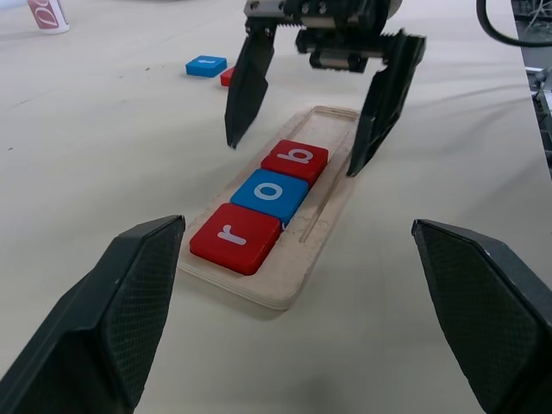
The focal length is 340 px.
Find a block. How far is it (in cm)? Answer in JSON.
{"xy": [236, 239], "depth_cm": 13.9}
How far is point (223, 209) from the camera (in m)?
0.154
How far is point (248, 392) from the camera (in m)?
0.104
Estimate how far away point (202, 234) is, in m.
0.142
